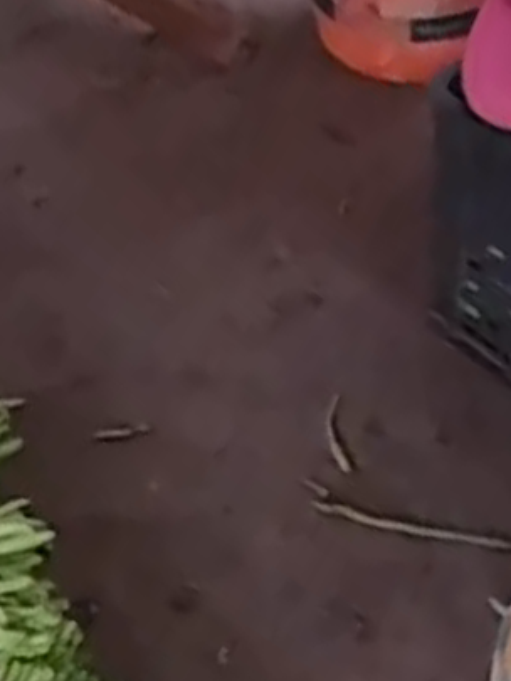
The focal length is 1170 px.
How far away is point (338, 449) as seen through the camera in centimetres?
103.3

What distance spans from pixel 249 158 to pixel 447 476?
0.505m

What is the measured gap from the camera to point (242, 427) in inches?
41.48

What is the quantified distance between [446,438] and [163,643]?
315 millimetres

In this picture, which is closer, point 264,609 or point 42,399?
point 264,609

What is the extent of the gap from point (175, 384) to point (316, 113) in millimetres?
468

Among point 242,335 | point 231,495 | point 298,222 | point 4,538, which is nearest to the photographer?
point 4,538

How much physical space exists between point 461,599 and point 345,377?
257 mm

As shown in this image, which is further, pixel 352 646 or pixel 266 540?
pixel 266 540

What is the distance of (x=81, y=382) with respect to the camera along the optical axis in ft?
3.667

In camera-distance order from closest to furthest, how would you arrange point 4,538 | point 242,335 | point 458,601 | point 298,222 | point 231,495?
point 4,538
point 458,601
point 231,495
point 242,335
point 298,222

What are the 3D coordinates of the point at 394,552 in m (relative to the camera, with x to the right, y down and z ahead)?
(0.114, 0.175, 0.948)

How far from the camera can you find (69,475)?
1.048m

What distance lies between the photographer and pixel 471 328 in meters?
1.075

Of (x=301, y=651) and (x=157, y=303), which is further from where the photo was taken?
(x=157, y=303)

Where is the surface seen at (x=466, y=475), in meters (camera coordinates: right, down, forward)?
(0.183, 0.117, 0.995)

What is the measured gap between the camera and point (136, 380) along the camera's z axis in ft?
3.695

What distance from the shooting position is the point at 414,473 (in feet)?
3.293

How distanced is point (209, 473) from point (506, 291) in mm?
304

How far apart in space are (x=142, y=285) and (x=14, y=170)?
0.750 ft

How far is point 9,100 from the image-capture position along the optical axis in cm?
143.7

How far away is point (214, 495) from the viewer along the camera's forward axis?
1001 millimetres

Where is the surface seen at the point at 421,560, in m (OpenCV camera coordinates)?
(0.135, 0.180, 0.938)
